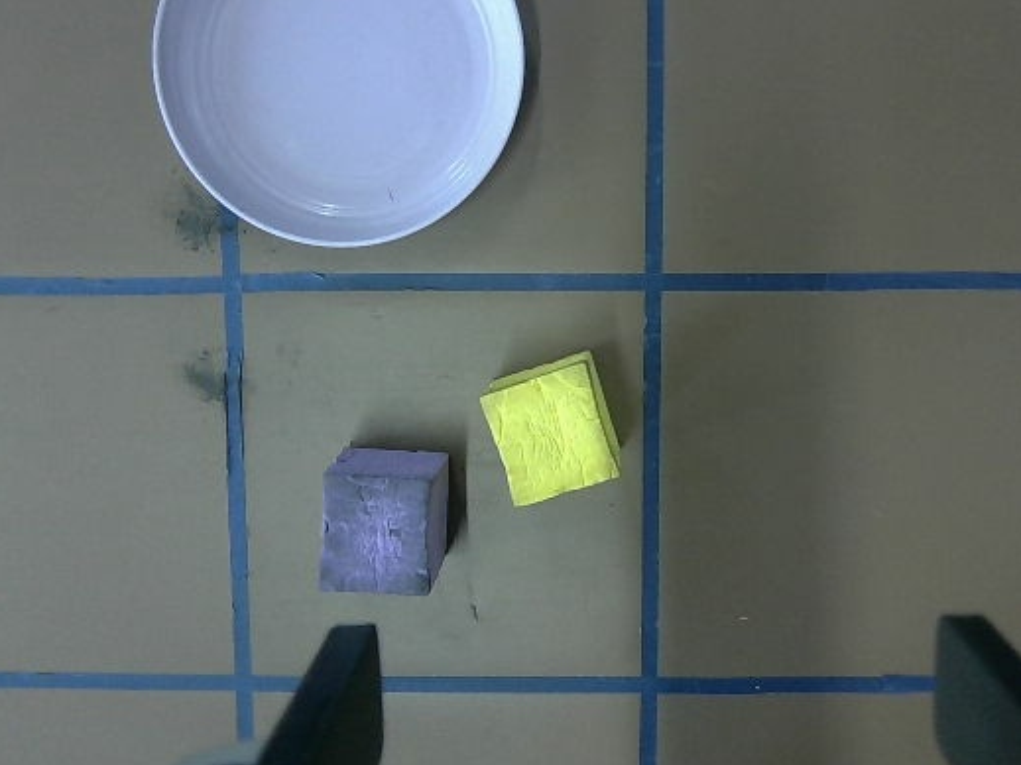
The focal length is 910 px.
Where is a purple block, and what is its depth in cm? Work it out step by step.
Location: (384, 529)
Endpoints: (381, 593), (387, 452)
Apparent size = √((387 − 381)² + (593 − 452)²) = 141 px
Physical size ≈ 7.5 cm
Depth = focal length × physical size / apparent size = 910 × 7.5 / 141 = 48.4 cm
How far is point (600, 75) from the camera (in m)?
0.51
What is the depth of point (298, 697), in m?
0.12
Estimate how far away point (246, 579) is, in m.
0.53
